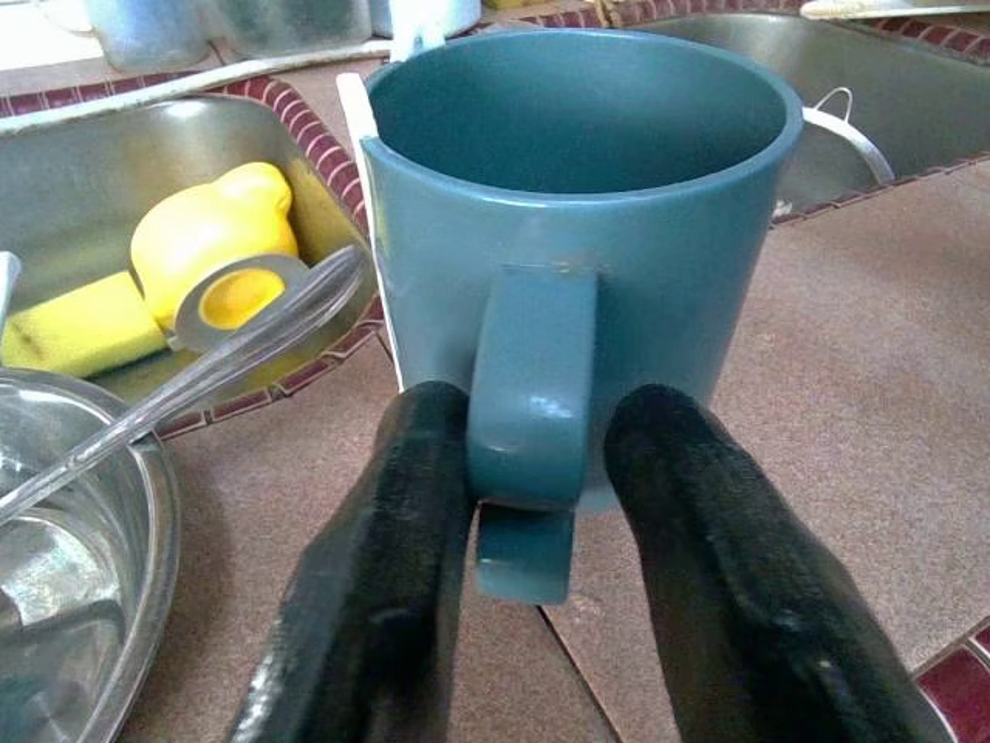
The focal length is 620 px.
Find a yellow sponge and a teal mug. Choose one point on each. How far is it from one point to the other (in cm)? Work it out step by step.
Yellow sponge: at (95, 328), depth ≈ 42.1 cm
Teal mug: at (517, 287), depth ≈ 9.0 cm
Gap in the image plane ≈ 27.5 cm
Depth gap = 42.1 − 9.0 = 33.1 cm
Distance = √(gap in the image plane² + depth gap²) = √(27.5² + 33.1²) = 43.0 cm
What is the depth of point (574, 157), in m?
0.159
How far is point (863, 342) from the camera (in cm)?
21.0
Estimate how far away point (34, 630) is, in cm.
13.0
